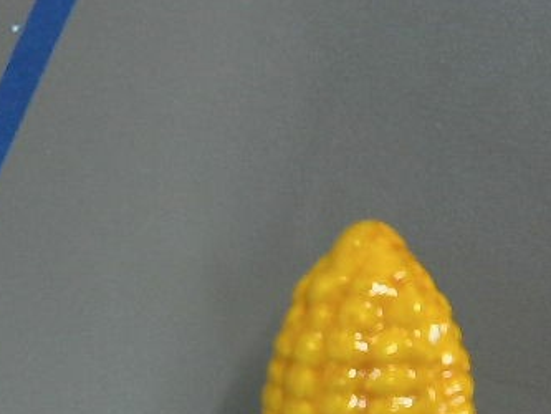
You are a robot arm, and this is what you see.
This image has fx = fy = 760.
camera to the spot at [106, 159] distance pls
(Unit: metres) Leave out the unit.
0.208
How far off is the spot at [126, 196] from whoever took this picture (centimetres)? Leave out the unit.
20.8
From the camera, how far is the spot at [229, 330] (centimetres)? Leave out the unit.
20.5
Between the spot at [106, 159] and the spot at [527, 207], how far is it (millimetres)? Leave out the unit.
112
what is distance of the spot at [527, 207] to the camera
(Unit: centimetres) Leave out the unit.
19.3
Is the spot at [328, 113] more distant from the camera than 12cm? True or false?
True
